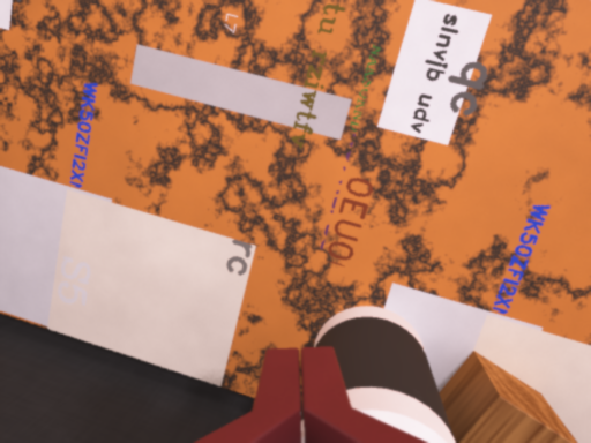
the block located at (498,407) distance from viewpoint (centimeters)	18.5
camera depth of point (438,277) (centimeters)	22.2
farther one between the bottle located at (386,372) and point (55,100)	point (55,100)
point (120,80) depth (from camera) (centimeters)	22.9
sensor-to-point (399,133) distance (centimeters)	21.2
